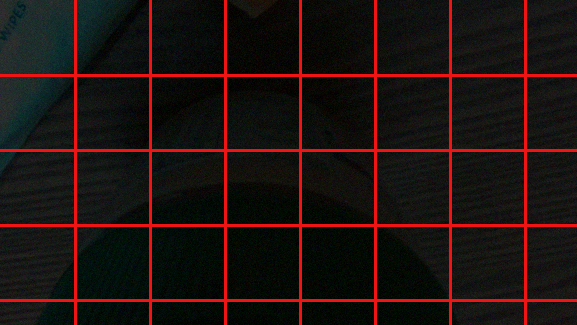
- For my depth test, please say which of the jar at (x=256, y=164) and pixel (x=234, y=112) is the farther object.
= pixel (x=234, y=112)
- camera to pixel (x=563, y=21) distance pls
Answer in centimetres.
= 11.8
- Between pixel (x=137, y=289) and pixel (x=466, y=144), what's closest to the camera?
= pixel (x=137, y=289)
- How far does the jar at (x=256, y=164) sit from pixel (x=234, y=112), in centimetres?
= 2.9
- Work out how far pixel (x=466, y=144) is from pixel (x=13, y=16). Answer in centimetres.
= 11.4
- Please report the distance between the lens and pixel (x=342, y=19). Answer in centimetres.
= 11.5
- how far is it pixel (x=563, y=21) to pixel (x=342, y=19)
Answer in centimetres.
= 5.4
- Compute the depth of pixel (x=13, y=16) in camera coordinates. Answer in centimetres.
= 9.0
